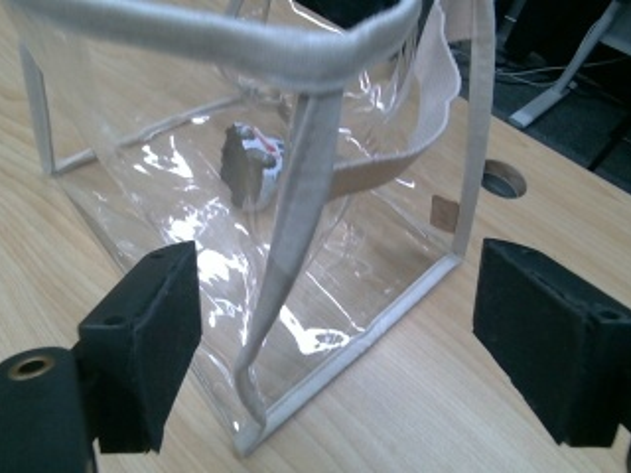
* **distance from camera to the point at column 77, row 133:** 13 in.
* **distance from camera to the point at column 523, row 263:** 3 in.
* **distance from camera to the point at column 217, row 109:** 15 in.
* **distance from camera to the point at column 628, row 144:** 62 in.
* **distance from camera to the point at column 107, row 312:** 3 in.
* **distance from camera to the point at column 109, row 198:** 12 in.
